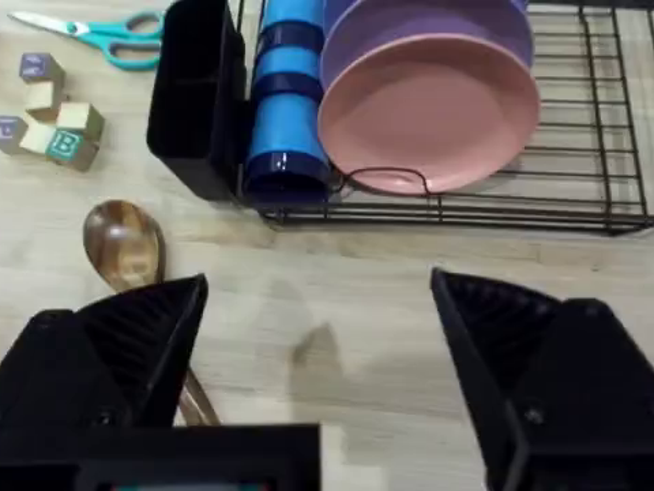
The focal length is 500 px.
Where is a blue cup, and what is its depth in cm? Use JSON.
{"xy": [286, 162], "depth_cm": 41.6}
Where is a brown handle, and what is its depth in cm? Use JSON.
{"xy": [195, 407], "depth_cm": 44.1}
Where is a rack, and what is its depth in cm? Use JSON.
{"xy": [598, 179], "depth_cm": 50.2}
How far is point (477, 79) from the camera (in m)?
0.391
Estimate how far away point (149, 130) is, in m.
0.393
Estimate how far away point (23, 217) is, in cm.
51.6
